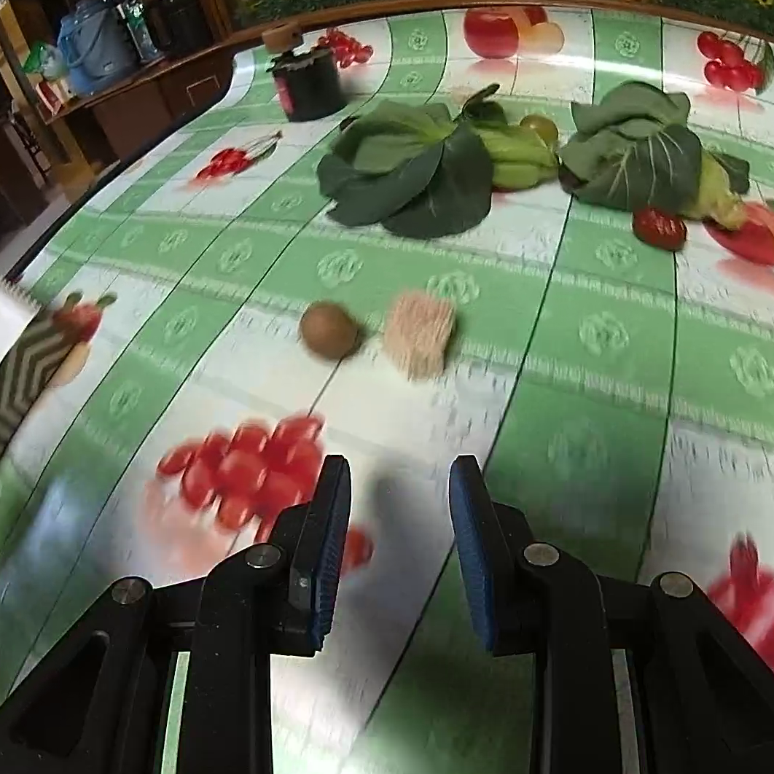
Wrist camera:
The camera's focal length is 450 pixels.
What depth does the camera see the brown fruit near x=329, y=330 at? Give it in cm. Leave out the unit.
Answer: 17.0
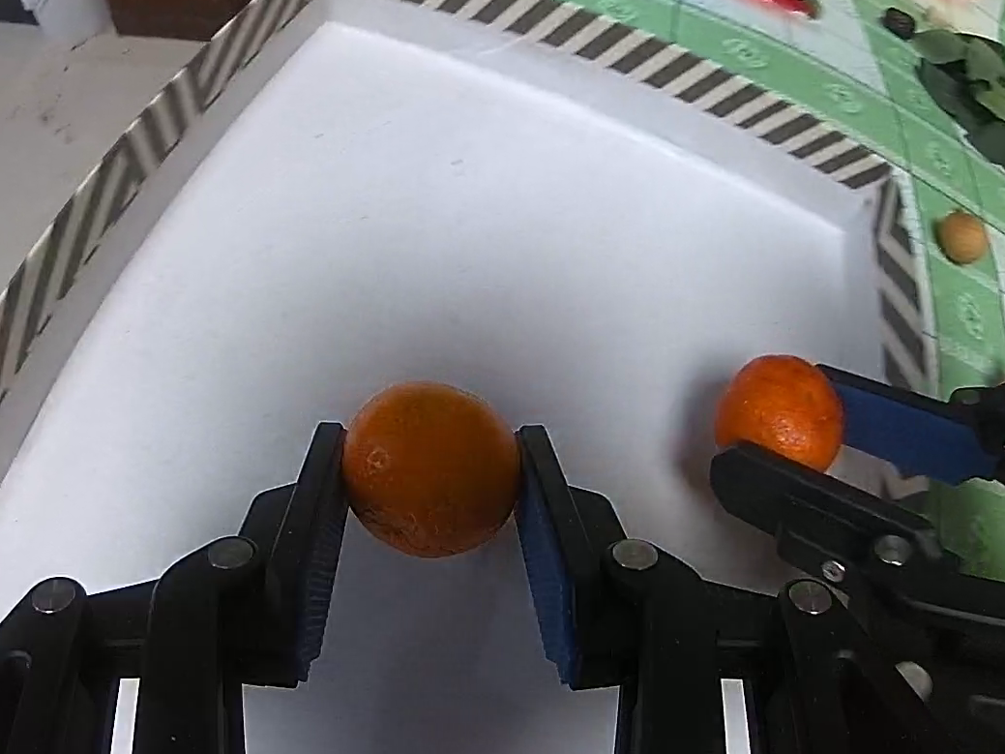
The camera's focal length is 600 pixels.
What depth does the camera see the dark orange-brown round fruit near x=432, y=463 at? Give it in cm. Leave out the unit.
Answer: 10.2
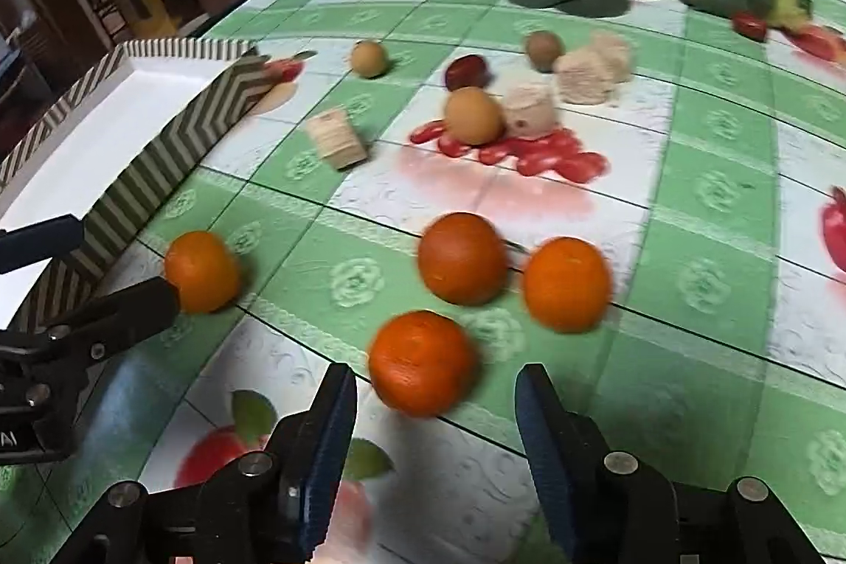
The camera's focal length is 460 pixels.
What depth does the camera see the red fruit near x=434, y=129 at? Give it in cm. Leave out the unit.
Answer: 22.2
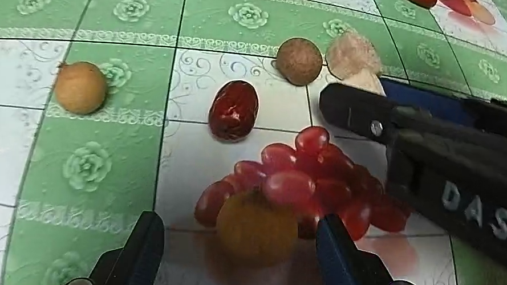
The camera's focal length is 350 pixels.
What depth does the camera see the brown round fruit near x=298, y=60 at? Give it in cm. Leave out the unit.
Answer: 16.4
